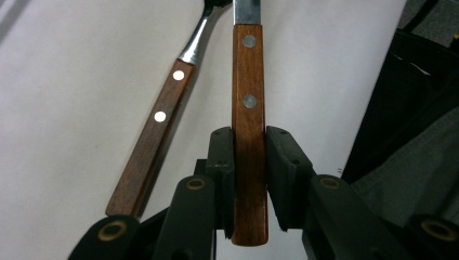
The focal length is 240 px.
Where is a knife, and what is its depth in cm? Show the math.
Position in the image: (249, 141)
Opposite edges: (232, 123), (264, 123)
Size in the image = 264 - 232 = 32 px
Actual size ≈ 1.2 cm
Depth = focal length * actual size / size in the image = 240 * 1.2 / 32 = 9.0 cm
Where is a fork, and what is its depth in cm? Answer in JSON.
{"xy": [157, 130], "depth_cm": 13.4}
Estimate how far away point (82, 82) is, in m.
0.14
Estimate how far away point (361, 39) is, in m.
0.16
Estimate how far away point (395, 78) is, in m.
0.22
